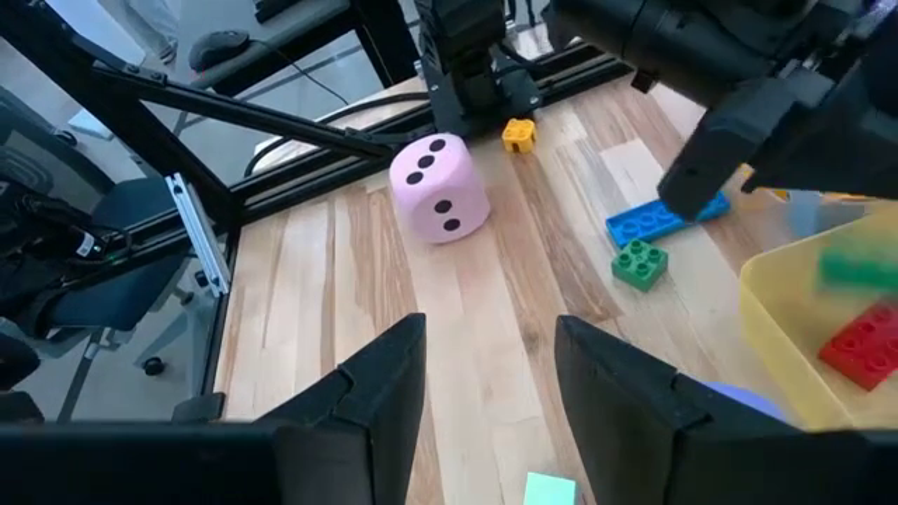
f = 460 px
Taking x as the pixel column, increasing rightward, which object would argmin over x return: the green block at 639,264 or the red block at 867,338? the green block
To list the green block at 639,264 ahead of the red block at 867,338 when naming things across the image from one edge to the other, which edge, left or right, do you begin at? left
